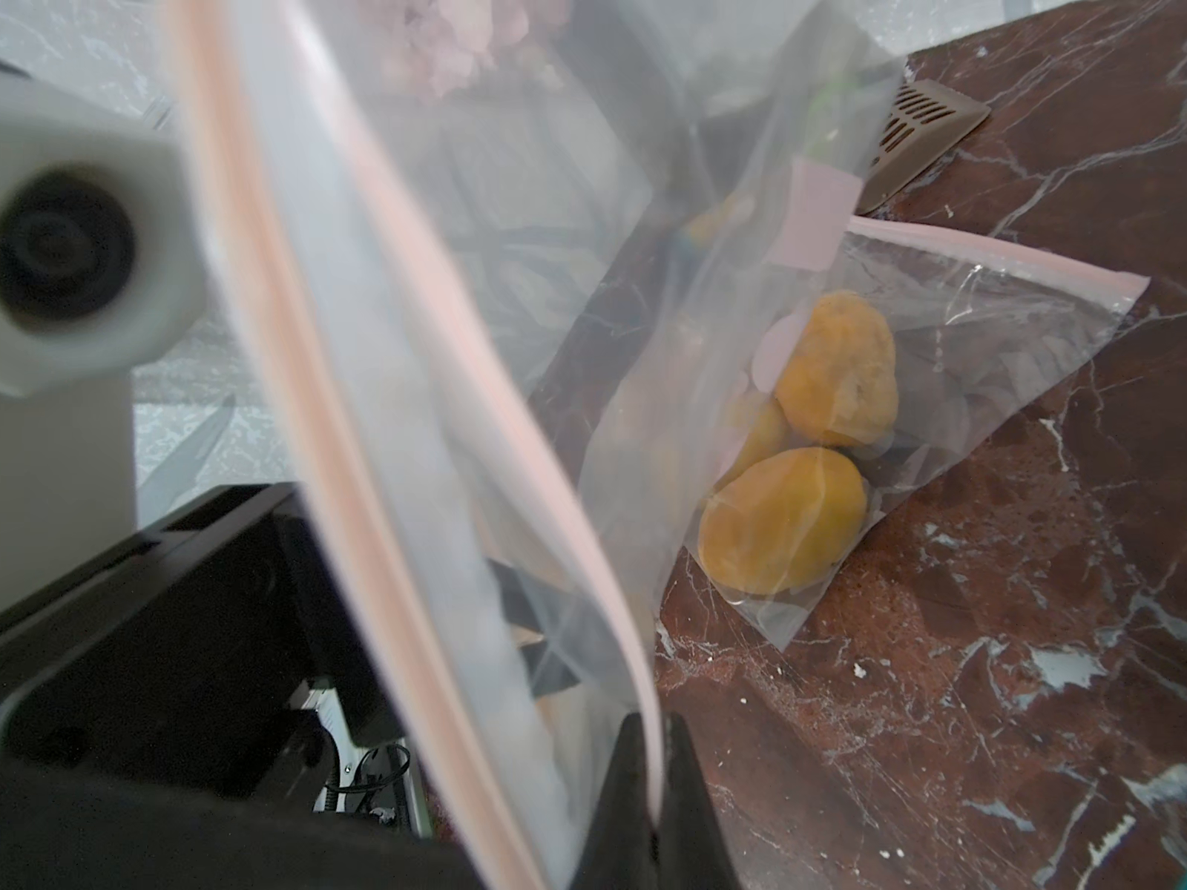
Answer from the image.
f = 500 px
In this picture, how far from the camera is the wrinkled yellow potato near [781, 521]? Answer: 23.9 cm
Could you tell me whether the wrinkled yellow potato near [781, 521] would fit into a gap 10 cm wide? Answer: yep
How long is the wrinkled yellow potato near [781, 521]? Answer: 8.8 cm
